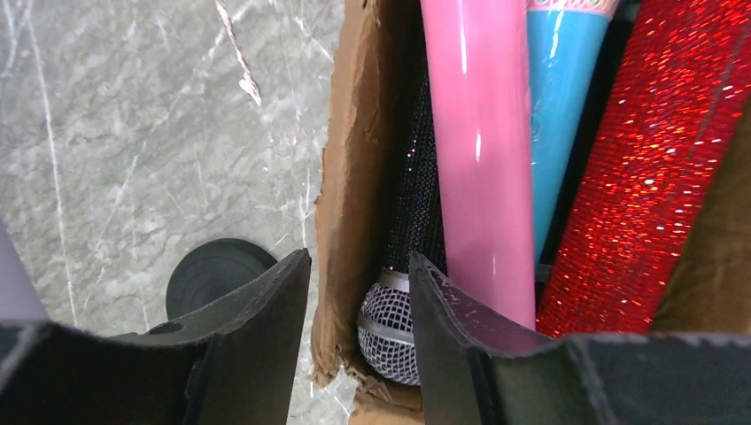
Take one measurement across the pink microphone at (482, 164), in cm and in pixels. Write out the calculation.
Physical size: about 3.1 cm
Endpoints: (437, 165), (529, 163)
Apparent size = sqrt((529 - 437)^2 + (165 - 163)^2) = 92 px
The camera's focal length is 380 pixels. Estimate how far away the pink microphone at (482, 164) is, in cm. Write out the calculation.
Depth = focal length * physical size / apparent size = 380 * 3.1 / 92 = 12.8 cm
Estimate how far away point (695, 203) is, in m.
0.12
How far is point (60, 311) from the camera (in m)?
0.35
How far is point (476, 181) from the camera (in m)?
0.13
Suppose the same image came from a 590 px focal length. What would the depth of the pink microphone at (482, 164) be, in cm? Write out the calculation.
Depth = focal length * physical size / apparent size = 590 * 3.1 / 92 = 19.9 cm
